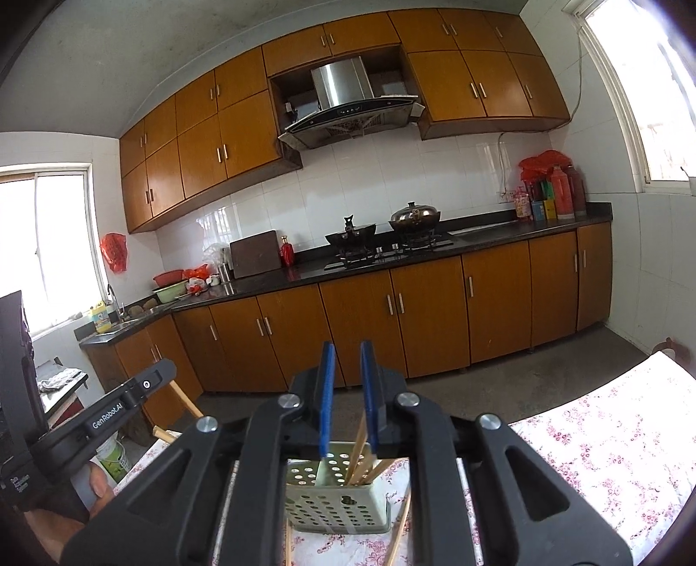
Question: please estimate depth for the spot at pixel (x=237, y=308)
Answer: 152.1 centimetres

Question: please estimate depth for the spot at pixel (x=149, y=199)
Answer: 167.0 centimetres

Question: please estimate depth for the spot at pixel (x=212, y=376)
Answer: 171.6 centimetres

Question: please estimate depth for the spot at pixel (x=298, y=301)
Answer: 145.5 centimetres

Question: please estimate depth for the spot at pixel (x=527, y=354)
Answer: 139.6 centimetres

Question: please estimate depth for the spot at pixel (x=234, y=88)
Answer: 137.3 centimetres

